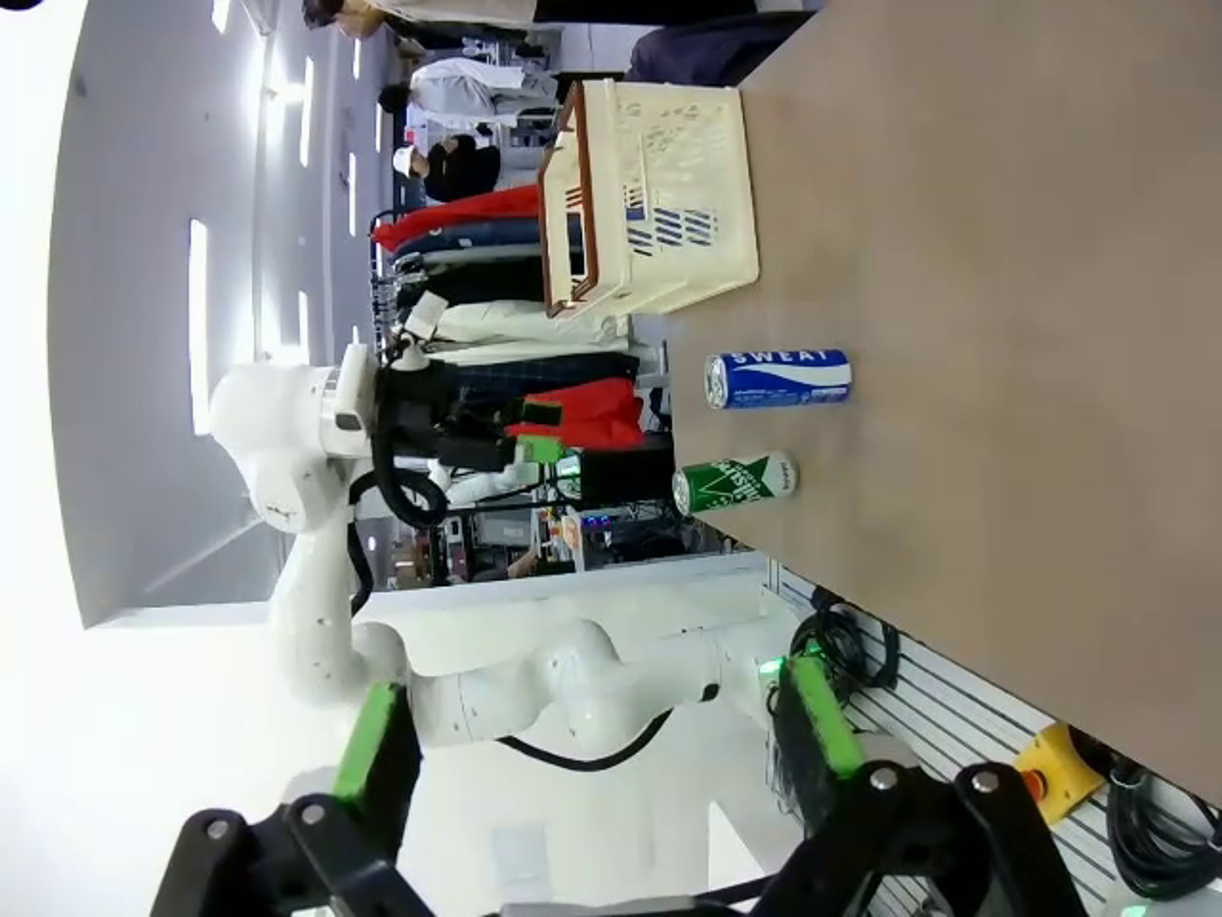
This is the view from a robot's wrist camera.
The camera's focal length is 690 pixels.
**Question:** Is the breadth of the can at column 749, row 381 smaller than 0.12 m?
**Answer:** Yep

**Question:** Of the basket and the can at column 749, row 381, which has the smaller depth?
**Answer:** The can sits closer.

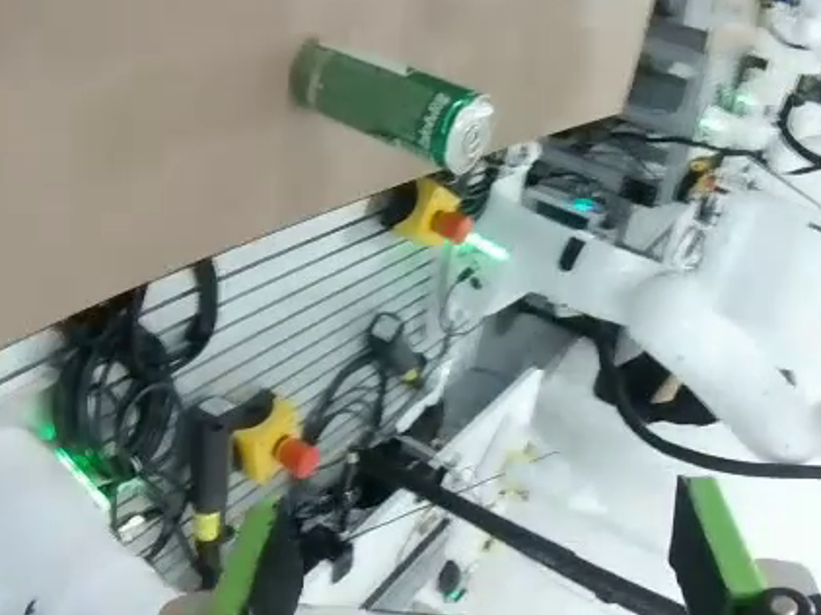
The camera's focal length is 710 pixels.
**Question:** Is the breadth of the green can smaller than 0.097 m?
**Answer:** Yep

